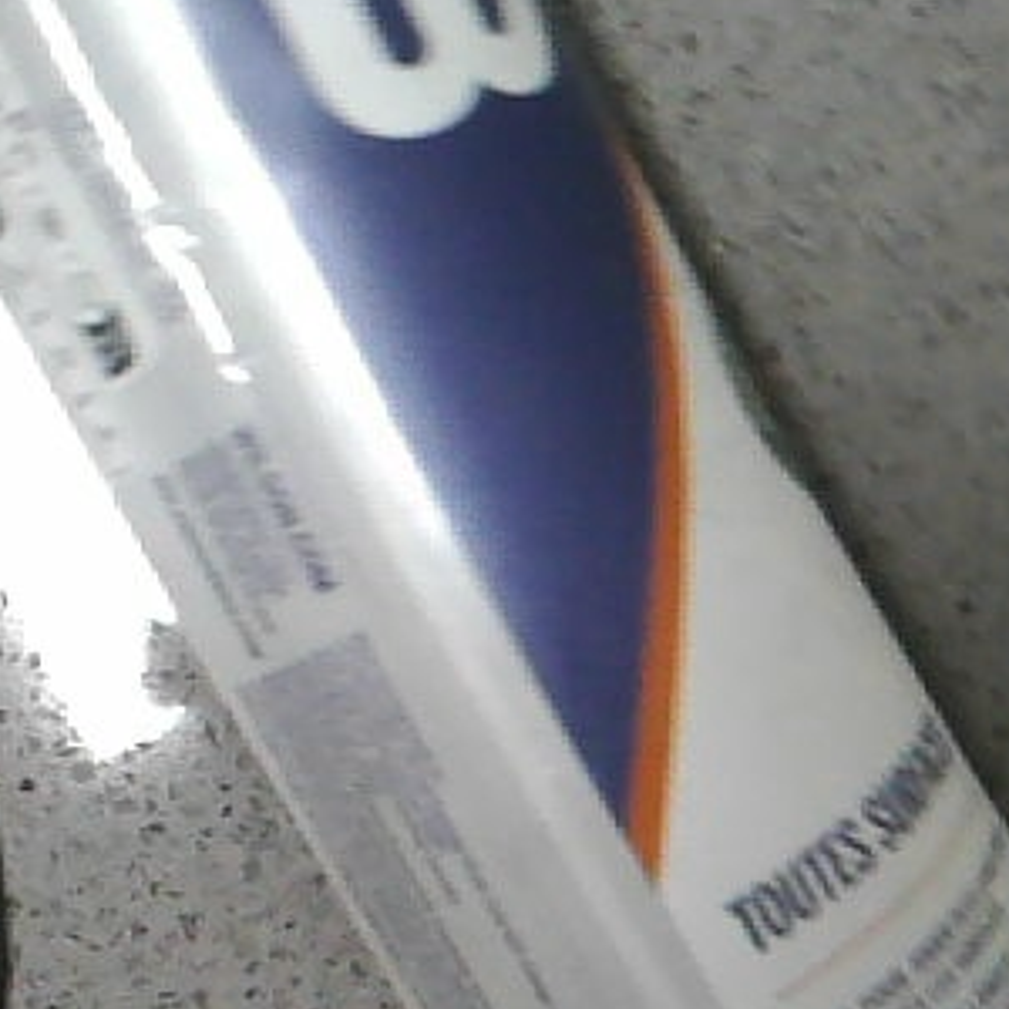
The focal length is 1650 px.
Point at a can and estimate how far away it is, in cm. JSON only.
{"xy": [250, 112], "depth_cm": 16.6}
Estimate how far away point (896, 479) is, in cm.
24.7
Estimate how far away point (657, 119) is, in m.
0.244
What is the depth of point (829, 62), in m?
0.246
